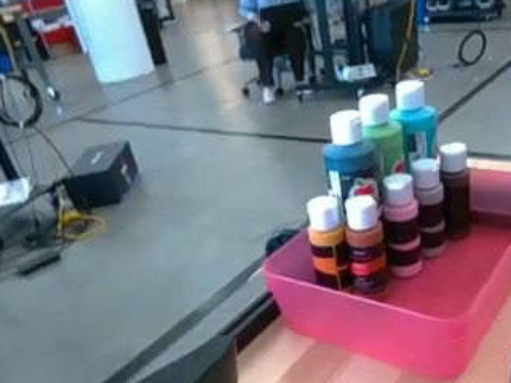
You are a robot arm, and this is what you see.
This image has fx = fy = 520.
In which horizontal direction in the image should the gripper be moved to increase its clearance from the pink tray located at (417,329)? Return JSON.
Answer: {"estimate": "left"}
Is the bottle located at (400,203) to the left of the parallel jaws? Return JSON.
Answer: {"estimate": false}
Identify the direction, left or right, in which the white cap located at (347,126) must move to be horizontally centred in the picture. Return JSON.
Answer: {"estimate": "left"}
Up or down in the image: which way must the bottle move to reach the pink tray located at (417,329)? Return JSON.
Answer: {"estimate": "down"}
